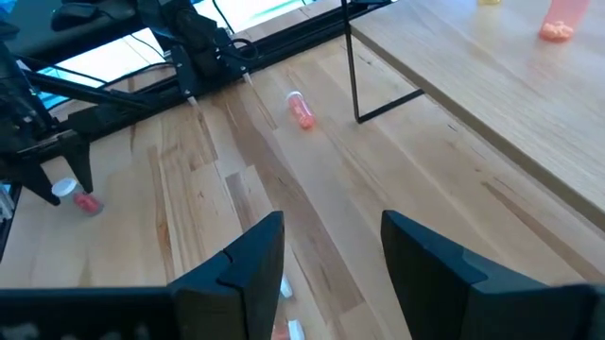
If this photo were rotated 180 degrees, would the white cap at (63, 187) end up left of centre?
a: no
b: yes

a

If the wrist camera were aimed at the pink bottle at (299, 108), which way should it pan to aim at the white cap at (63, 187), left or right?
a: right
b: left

b

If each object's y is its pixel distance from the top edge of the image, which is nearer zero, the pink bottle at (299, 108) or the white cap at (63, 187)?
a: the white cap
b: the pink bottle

b

